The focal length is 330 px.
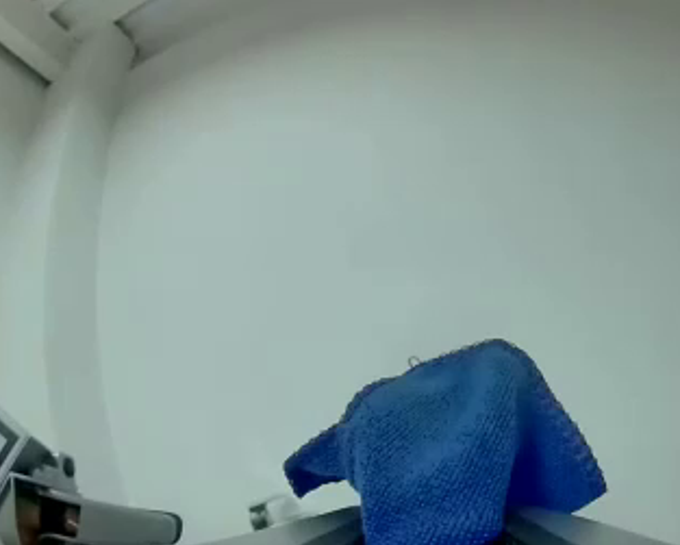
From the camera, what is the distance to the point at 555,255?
94.6 centimetres

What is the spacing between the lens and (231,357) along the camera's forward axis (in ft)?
3.635

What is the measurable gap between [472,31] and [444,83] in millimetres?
387

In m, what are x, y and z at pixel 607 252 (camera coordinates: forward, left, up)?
(0.898, -0.898, 0.107)

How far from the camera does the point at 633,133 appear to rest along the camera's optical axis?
1.000 m

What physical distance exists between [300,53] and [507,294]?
4.521 feet

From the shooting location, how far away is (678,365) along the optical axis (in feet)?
2.323

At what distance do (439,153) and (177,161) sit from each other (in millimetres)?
1085

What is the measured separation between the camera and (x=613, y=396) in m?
0.751

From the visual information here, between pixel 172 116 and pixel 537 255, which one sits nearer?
pixel 537 255

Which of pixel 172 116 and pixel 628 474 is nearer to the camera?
pixel 628 474

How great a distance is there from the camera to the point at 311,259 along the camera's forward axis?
1.140 m

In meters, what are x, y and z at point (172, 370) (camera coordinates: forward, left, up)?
(1.162, 0.615, -0.324)

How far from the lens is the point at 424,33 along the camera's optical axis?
134.7 cm

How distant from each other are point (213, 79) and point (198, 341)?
1.205m

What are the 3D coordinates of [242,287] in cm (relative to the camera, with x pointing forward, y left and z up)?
(117.4, 33.6, -4.7)

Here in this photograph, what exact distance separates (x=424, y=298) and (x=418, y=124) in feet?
2.203

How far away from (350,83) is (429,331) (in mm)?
1051

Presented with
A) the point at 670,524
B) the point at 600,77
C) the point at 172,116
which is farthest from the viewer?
the point at 172,116

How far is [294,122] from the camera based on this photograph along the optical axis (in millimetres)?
1334

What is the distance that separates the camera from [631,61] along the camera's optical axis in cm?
110.3

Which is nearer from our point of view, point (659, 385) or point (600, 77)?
point (659, 385)

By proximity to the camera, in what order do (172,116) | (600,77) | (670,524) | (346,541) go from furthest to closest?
(172,116) → (600,77) → (670,524) → (346,541)
